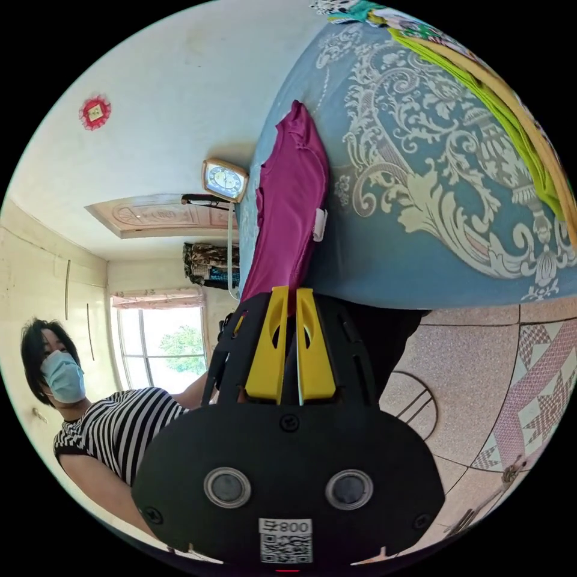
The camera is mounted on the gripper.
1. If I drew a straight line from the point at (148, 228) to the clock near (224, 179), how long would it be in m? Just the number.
1.9
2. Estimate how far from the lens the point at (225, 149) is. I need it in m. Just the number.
0.9
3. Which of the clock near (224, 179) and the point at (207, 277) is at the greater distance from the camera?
point at (207, 277)
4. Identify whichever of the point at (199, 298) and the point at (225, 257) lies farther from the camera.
point at (199, 298)
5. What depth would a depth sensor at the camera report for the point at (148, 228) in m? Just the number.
2.0
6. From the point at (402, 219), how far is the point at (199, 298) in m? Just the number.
3.8
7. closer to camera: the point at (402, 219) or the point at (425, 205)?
point at (425, 205)
